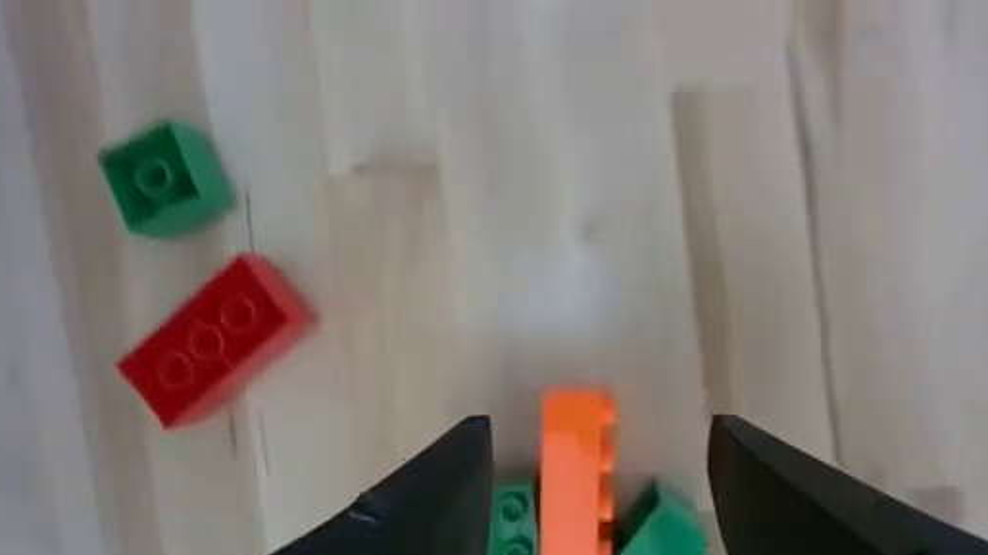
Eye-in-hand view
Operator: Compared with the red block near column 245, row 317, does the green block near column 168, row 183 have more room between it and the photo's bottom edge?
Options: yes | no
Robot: yes
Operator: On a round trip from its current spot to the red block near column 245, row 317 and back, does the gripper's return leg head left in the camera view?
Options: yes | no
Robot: no
